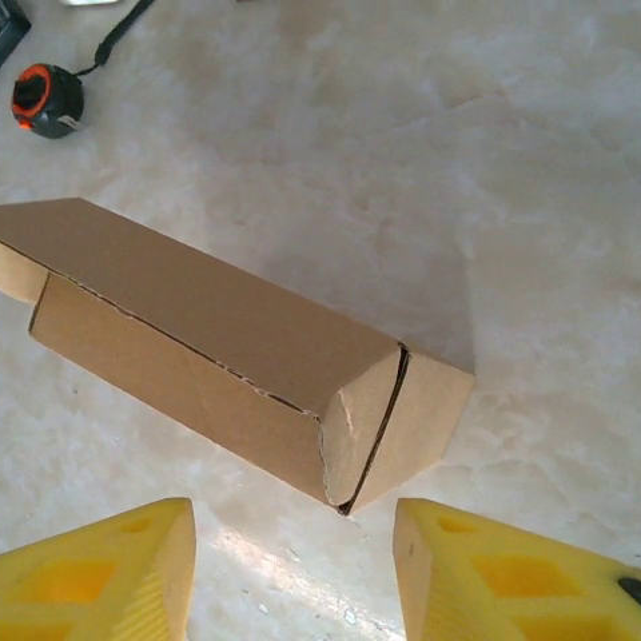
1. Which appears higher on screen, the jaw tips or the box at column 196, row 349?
the box at column 196, row 349
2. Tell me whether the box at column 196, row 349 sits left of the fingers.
yes
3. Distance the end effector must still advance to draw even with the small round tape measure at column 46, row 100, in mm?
about 378 millimetres
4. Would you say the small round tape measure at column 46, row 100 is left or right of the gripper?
left
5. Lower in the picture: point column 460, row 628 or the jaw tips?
point column 460, row 628
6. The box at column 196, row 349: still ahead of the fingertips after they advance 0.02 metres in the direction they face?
yes
